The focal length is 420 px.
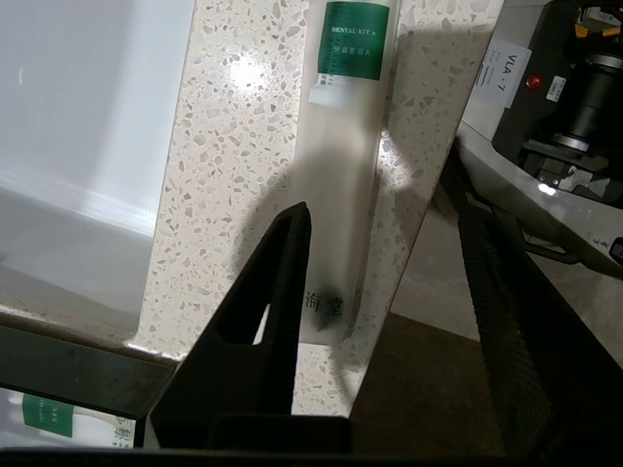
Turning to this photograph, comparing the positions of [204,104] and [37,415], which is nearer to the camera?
[204,104]

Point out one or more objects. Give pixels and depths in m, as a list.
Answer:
- packet [344,163]: 0.187 m

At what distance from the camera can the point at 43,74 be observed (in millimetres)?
366

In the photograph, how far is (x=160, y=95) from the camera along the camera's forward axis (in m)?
0.347

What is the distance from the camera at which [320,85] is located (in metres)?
0.182

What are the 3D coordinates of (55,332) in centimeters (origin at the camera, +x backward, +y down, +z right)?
(-25.0, 5.6, -14.3)

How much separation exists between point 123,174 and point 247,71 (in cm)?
21.5

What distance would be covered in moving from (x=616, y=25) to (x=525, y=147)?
0.250m

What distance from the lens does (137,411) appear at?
0.202 m

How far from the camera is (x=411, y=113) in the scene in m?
0.185

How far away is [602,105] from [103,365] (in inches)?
33.44

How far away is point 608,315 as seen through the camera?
41.34 inches

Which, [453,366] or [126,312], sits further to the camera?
[453,366]

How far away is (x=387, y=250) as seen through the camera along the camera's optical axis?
0.204 m

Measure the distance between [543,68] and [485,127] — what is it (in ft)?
0.463

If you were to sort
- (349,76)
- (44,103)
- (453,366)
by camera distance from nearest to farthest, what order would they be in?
(349,76)
(44,103)
(453,366)

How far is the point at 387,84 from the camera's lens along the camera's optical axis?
17.7 centimetres

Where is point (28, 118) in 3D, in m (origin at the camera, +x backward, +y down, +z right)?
(-0.374, -0.096, -0.234)
